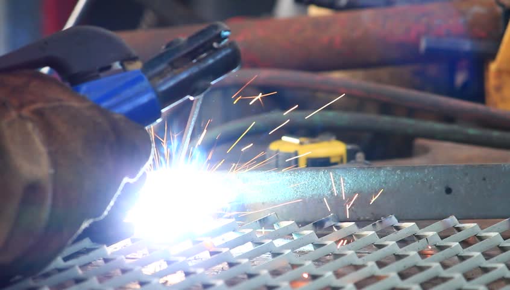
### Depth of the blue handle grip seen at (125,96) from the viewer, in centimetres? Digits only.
73.1

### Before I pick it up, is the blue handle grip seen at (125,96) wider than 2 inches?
No

